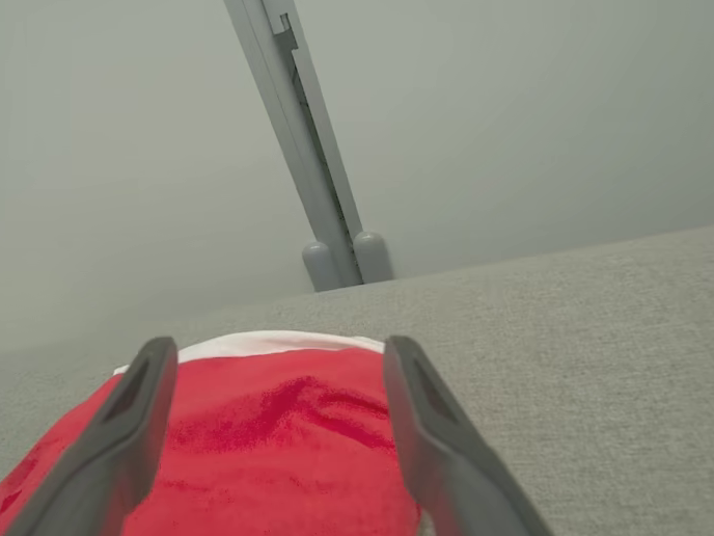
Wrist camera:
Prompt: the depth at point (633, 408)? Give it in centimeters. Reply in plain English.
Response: The depth is 20.3 cm.

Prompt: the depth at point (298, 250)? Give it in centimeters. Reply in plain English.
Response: The depth is 69.8 cm.

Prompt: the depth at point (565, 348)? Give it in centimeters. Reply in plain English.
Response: The depth is 24.0 cm.

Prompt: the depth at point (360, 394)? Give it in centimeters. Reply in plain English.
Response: The depth is 18.0 cm.

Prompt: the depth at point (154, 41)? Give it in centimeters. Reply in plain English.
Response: The depth is 55.7 cm.

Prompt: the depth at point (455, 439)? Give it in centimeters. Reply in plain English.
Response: The depth is 8.1 cm.

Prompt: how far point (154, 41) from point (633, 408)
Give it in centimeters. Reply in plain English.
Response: Looks like 57.0 cm.

